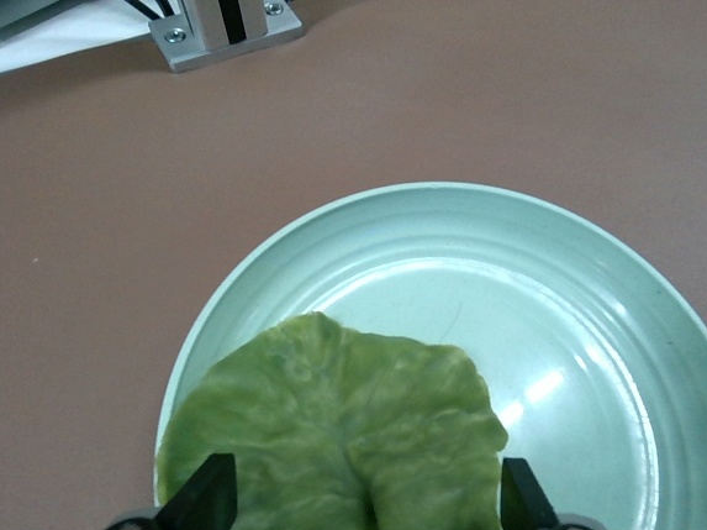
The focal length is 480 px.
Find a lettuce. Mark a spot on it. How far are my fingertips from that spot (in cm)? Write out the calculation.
Where the fingertips would meet: pixel (368, 482), depth ~ 16.4 cm
Lettuce: pixel (365, 437), depth ~ 15.1 cm
Ahead = object depth - fingertip depth = 15.1 - 16.4 = -1.3 cm
Right of the fingertips ~ 0.0 cm
Down from the fingertips ~ -1.9 cm
Straight-line distance = sqrt(ahead**2 + right**2 + down**2) = sqrt((-1.3)**2 + 0.0**2 + (-1.9)**2) = 2.3 cm
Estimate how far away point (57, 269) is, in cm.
20.2
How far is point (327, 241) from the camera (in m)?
0.195
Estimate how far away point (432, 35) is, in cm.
29.3
